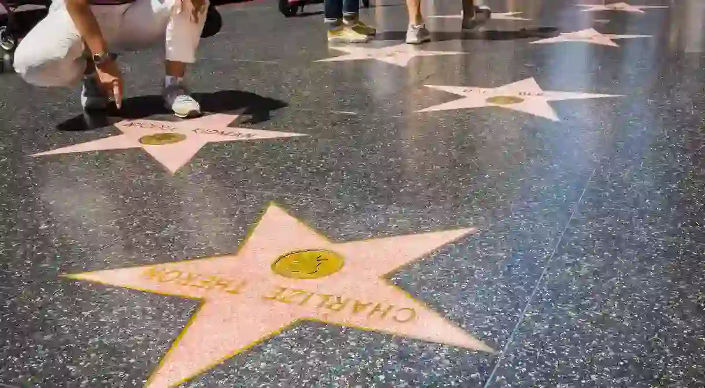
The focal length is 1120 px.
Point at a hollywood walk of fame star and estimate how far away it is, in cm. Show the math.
Pixel: (171, 139)
Edges: (34, 154), (307, 135)
Size in pixels = √((307 − 34)² + (154 − 135)²) = 274 px
True size ≈ 84.6 cm
Distance from the camera = focal length × true size ÷ size in pixels = 1120 × 84.6 ÷ 274 = 345.8 cm
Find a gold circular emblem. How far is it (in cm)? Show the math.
Pixel: (308, 263)
Edges: (271, 266), (344, 261)
Size in pixels = √((344 − 271)² + (266 − 261)²) = 73 px
True size ≈ 16.5 cm
Distance from the camera = focal length × true size ÷ size in pixels = 1120 × 16.5 ÷ 73 = 253.2 cm
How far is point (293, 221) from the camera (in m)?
2.75
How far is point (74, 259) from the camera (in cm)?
261.9
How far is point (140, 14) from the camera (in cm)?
371.2
